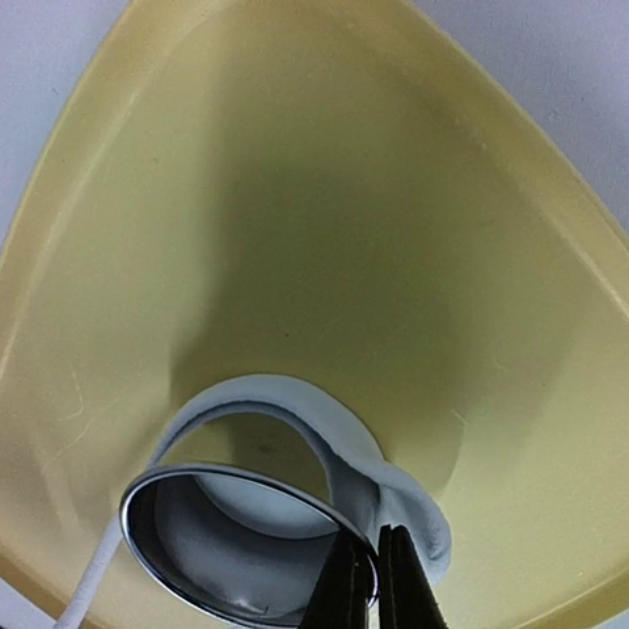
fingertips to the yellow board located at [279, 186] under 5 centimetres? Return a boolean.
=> False
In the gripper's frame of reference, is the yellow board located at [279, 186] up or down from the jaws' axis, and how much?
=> Up: 7.2 centimetres
